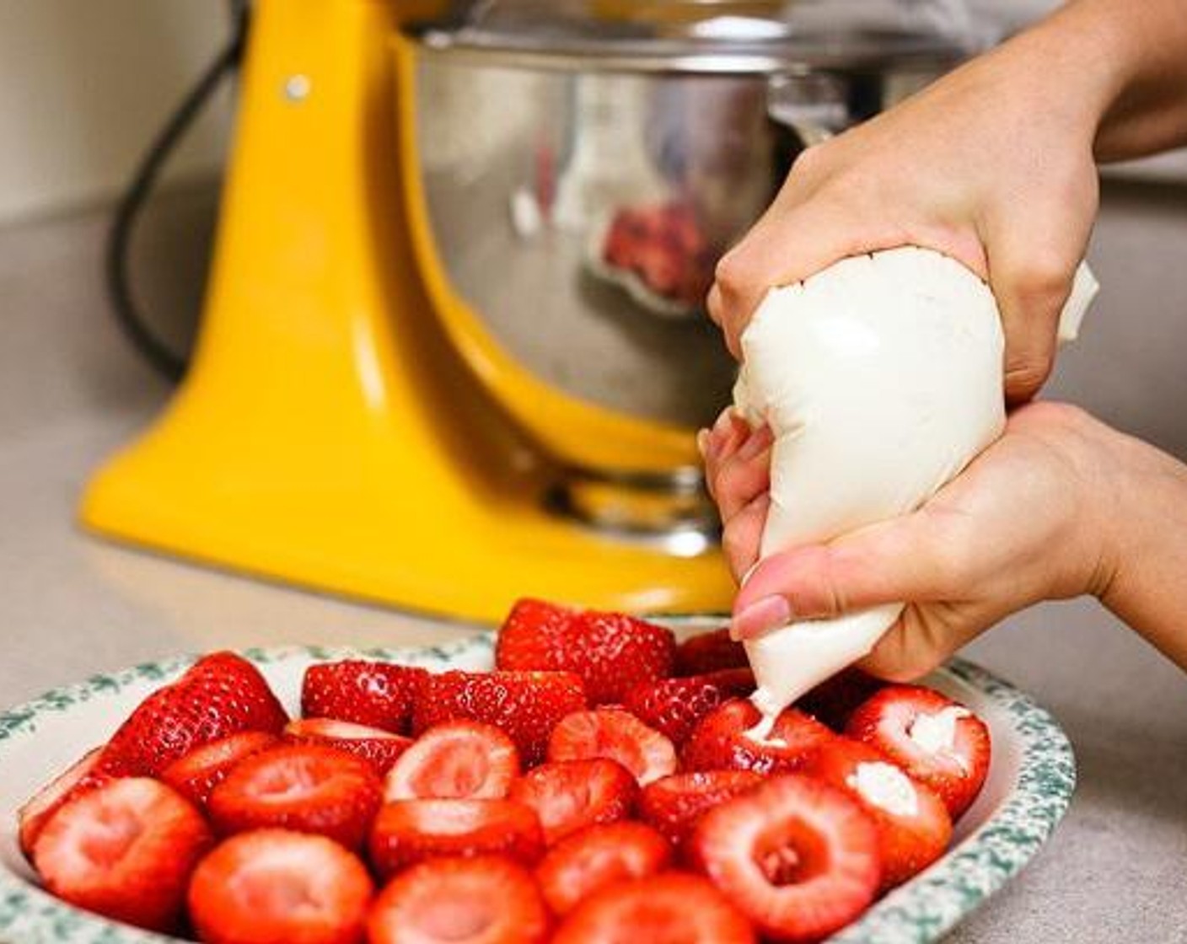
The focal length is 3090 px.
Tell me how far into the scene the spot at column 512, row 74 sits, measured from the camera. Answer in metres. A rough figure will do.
approx. 1.10 m
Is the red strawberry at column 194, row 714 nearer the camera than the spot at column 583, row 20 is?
yes
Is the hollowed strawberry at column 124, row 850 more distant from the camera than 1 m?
no
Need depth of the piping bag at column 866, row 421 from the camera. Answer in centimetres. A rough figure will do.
approx. 81 cm
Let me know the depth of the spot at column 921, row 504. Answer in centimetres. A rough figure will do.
approx. 83 cm
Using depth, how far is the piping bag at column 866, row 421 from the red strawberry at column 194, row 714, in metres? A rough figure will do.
approx. 0.20 m
